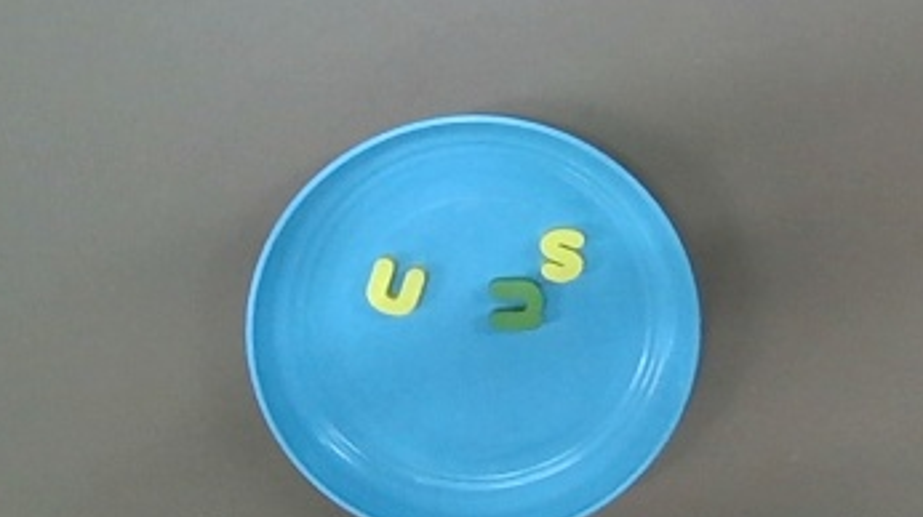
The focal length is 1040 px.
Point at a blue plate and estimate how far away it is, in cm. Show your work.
Location: (489, 403)
Endpoints: (246, 330), (700, 330)
Size in pixels = 700 − 246 = 454 px
Physical size ≈ 19.9 cm
Depth = focal length × physical size ÷ size in pixels = 1040 × 19.9 ÷ 454 = 45.6 cm
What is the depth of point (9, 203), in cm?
45.1
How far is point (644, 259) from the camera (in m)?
0.47
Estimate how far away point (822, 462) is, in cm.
50.8
